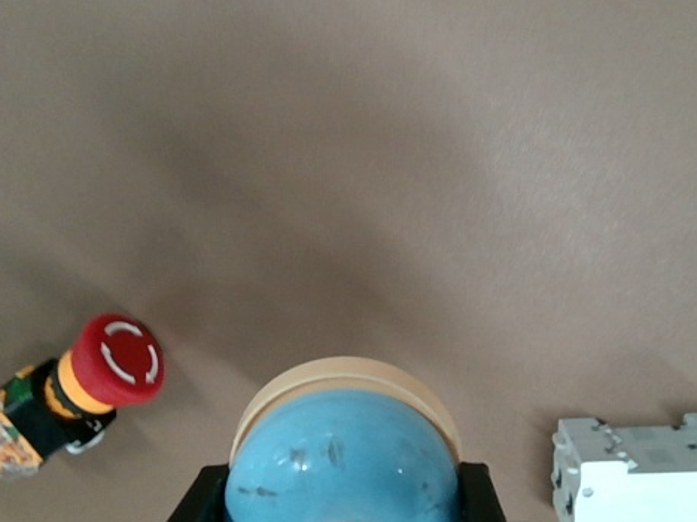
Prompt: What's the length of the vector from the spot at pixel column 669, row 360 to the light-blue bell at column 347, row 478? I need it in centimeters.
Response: Approximately 16.6 cm.

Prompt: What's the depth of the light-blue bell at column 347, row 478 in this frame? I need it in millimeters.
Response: Approximately 125 mm.

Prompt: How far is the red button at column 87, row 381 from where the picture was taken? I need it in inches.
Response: Approximately 8.5 in.

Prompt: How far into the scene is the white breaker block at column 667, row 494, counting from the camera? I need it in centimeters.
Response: Approximately 20.2 cm.

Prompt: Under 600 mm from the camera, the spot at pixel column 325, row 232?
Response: Yes.

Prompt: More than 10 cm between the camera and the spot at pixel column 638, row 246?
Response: Yes.

